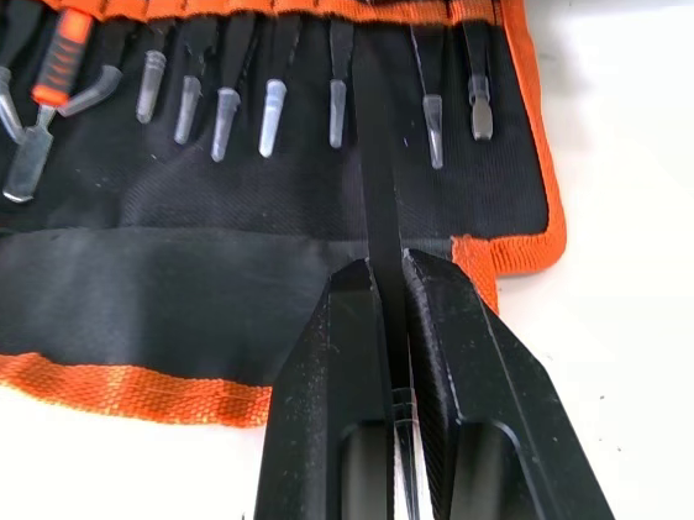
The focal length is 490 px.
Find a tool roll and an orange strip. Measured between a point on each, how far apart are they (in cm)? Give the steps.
Tool roll: pixel (151, 290), depth ≈ 12.2 cm
Orange strip: pixel (129, 390), depth ≈ 11.0 cm
Offset across the image ≈ 2.1 cm
Depth offset = 12.2 - 11.0 = 1.2 cm
Total distance = sqrt(offset across the image^2 + depth offset^2) = sqrt(2.1^2 + 1.2^2) = 2.4 cm
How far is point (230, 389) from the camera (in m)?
0.12
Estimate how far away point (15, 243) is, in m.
0.13
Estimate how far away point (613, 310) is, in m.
0.13
